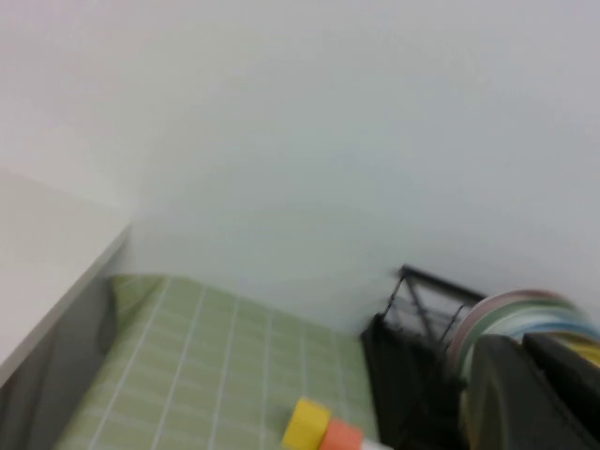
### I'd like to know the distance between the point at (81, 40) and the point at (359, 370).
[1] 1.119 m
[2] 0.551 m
[2]

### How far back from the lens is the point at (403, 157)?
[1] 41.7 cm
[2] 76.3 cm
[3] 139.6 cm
[2]

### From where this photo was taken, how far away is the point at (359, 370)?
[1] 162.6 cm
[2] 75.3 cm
[2]

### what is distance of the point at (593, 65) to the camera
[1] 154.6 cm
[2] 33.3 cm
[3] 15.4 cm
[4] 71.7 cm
[4]

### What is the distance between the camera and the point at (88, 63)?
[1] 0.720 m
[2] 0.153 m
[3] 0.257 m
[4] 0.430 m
[1]

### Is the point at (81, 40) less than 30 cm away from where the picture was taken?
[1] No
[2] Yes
[1]

